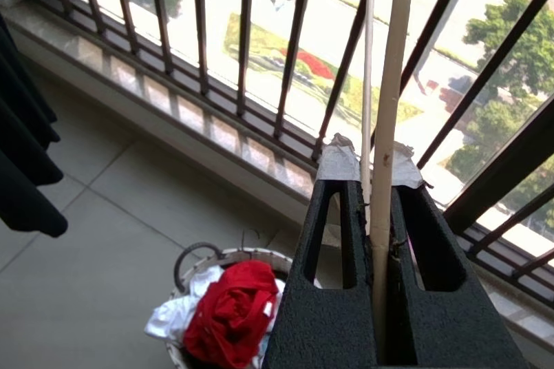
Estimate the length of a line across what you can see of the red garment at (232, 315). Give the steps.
Actual size ~ 22.3 cm
Edges: (212, 363), (256, 260)
Apparent size = sqrt((256 - 212)**2 + (363 - 260)**2) = 112 px
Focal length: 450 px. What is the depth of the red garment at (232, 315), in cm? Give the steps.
Depth = focal length * actual size / apparent size = 450 * 22.3 / 112 = 89.6 cm
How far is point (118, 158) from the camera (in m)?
1.479
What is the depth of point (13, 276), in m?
1.263
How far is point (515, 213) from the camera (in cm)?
101.6
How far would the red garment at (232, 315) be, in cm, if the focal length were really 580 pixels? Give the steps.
Depth = focal length * actual size / apparent size = 580 * 22.3 / 112 = 115.5 cm
